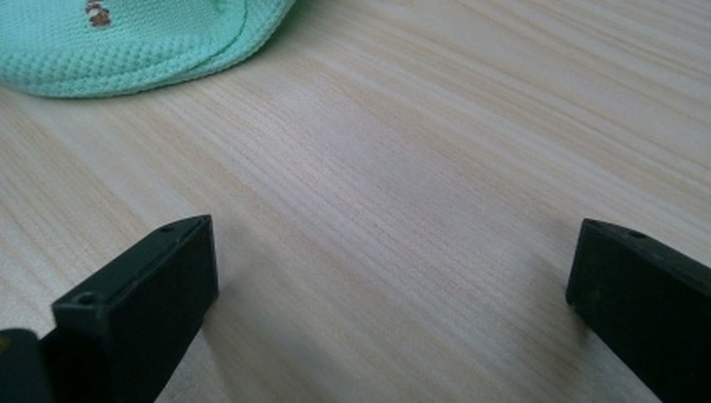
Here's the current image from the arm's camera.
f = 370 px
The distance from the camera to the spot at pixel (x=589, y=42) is 14 cm.
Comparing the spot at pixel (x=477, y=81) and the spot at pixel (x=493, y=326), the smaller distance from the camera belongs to the spot at pixel (x=493, y=326).
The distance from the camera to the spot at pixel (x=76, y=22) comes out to 15 cm.
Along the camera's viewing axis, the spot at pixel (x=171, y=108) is 13 cm out.
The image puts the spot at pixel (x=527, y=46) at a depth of 14 cm.
